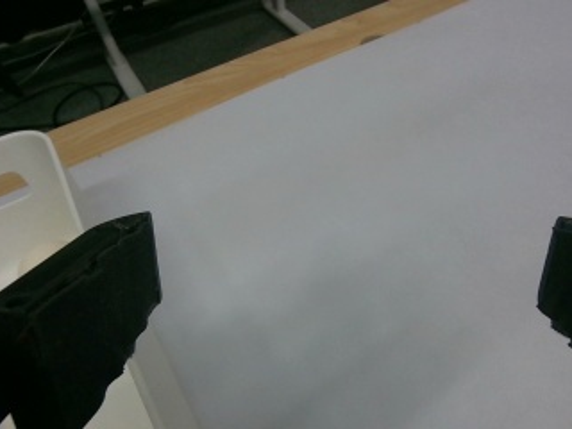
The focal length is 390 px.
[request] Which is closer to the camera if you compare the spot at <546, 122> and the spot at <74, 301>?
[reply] the spot at <74, 301>
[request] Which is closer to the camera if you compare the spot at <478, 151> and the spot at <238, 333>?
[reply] the spot at <238, 333>
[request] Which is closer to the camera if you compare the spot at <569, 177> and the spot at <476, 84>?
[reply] the spot at <569, 177>
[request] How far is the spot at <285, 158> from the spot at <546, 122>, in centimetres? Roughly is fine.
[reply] 25 cm
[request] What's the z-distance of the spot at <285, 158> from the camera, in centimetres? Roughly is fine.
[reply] 34 cm
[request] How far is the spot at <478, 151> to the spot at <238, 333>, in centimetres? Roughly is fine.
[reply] 25 cm
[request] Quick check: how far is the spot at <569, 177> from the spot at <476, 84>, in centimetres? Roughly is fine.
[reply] 14 cm
